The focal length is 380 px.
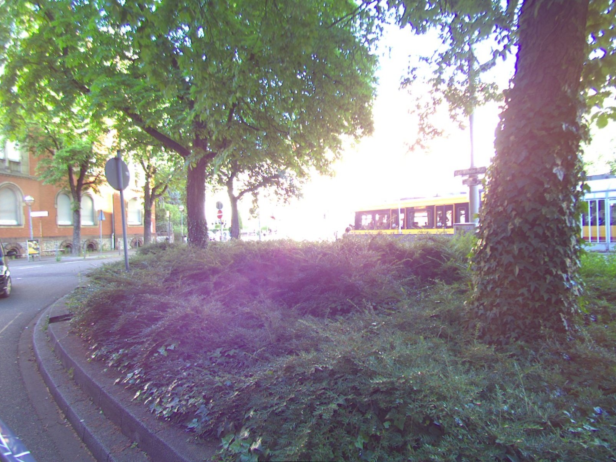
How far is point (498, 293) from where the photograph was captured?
192 inches

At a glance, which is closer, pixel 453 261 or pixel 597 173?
pixel 597 173

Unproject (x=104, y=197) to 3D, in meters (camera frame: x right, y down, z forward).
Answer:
(-16.92, -2.73, 31.45)

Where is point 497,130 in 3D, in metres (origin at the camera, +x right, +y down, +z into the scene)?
(1.80, -0.93, 3.72)

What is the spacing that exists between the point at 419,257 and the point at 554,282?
10.5ft

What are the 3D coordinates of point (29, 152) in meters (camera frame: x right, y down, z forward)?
(-16.42, -4.50, 22.12)

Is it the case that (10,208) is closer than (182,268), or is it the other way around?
(182,268)

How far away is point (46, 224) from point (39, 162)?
420 centimetres

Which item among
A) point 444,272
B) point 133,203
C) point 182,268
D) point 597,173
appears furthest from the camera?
point 133,203

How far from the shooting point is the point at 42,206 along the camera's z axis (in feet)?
85.9

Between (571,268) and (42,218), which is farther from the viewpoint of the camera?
(42,218)

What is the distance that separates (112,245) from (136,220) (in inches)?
134

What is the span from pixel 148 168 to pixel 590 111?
1259 inches

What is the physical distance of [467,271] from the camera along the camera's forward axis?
227 inches

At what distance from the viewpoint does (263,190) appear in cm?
2402

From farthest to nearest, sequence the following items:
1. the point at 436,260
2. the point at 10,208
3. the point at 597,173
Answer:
1. the point at 10,208
2. the point at 436,260
3. the point at 597,173

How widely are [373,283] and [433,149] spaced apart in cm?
514

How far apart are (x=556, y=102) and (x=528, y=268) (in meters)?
1.29

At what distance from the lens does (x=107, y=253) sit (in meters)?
29.5

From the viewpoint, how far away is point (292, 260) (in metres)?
5.82

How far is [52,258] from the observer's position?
2502 centimetres

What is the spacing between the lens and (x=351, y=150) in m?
10.5

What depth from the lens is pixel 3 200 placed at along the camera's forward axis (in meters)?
23.4
